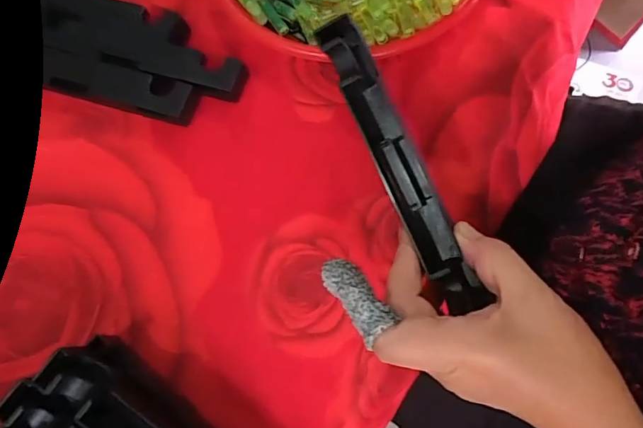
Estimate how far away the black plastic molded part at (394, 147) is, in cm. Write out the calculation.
Opposite edges: (325, 24), (473, 311)
True span ~ 19.9 cm
Span in pixels = sqrt((473 - 325)**2 + (311 - 24)**2) = 323 px
Focal length ~ 470 px
Distance = focal length * true span / span in pixels = 470 * 19.9 / 323 = 29.0 cm
